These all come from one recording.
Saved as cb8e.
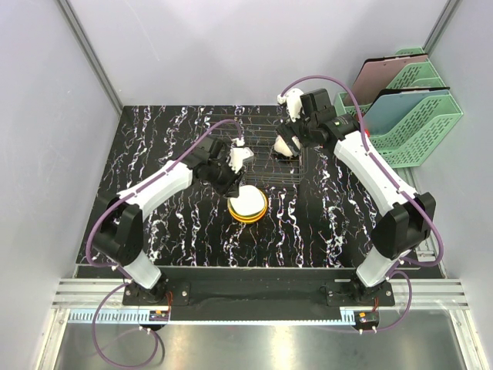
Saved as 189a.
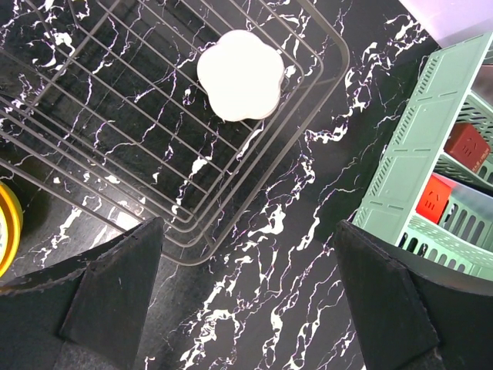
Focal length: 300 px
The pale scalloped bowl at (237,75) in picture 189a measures 3.5 inches across.
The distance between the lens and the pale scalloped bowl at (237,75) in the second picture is 12.0 inches.
